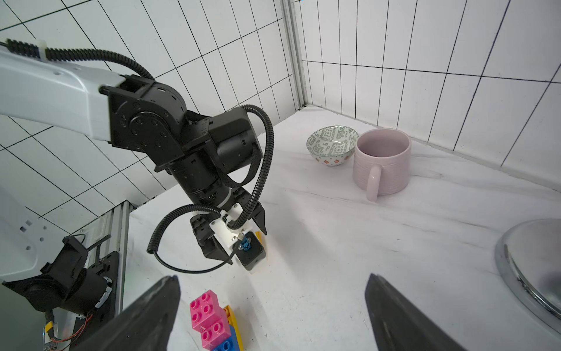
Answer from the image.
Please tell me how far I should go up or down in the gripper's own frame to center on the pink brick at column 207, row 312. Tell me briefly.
Should be 6.7 inches down.
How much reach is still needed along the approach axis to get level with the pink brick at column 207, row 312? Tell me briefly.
3.5 inches forward.
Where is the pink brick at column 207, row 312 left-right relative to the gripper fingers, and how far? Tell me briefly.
3.3 inches to the left, more or less.
